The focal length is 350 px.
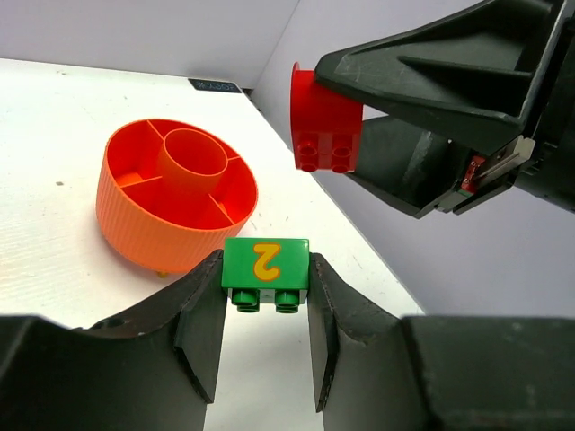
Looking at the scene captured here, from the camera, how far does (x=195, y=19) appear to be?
0.56m

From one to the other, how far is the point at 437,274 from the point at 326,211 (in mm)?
205

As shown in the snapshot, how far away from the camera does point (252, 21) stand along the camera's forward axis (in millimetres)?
624

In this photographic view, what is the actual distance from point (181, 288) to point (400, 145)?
0.540 ft

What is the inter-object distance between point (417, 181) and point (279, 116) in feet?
1.83

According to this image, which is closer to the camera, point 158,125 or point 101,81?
point 158,125

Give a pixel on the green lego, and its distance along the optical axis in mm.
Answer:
(266, 265), 127 mm

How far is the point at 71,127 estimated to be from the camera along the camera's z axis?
42.9 centimetres

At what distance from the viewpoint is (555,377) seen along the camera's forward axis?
31mm

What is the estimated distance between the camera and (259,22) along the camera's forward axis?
633mm

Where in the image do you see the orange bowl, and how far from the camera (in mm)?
(153, 238), 303 mm

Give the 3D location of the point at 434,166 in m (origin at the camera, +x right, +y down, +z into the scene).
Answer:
(0.092, -0.031, 0.211)

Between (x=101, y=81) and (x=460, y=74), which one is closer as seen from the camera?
(x=460, y=74)

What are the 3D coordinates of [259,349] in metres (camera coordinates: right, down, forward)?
(-0.022, 0.135, 0.364)

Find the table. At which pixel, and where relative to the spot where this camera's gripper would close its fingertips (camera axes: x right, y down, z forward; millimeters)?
[54, 135], offset (-260, -115, 260)

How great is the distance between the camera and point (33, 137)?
0.39 m

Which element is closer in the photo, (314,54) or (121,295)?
(121,295)

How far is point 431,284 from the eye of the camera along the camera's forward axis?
57.6cm

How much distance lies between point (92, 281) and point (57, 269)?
0.03m

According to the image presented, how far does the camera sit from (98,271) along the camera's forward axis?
13.16 inches
